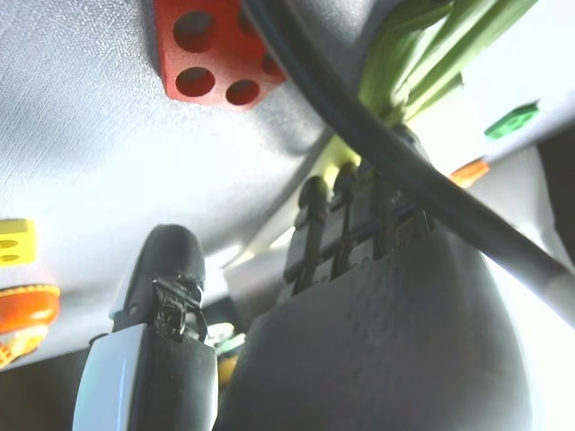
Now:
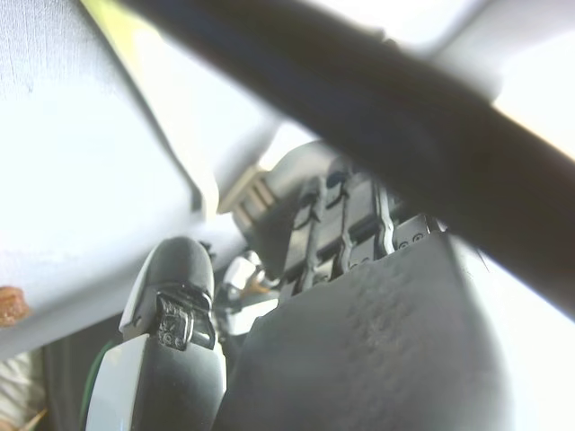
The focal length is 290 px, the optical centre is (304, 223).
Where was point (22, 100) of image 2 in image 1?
[221, 204]
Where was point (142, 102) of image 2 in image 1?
[267, 212]
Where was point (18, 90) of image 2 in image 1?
[226, 200]
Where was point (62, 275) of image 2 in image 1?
[68, 316]
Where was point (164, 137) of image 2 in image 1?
[255, 230]
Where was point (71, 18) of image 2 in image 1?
[288, 176]
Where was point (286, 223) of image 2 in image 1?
hidden
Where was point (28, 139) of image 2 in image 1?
[194, 223]
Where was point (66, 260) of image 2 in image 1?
[89, 304]
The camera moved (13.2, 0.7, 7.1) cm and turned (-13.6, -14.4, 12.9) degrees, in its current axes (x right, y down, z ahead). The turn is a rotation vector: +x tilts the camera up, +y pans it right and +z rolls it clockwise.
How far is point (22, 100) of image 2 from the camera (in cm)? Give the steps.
In image 1: (221, 204)
Lens distortion: too large to triangulate
Depth by eye ≈ 14.7 cm
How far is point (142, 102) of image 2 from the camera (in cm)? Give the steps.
In image 1: (267, 212)
Lens distortion: small
Without the rotation = (267, 212) rotated by (13.6, 14.4, -12.9) degrees = (330, 142)
Disparity in x = 330 - 142 = 188 px
Pixels from centre = 330 - 304 = 26 px
Depth = (focal length · move right - pixels from centre · move ahead) / disparity = (290 · 13.2 - 26 · 7.1) / 188 = (3828 - 184.6) / 188 = 3643.4 / 188 = 19.4 cm
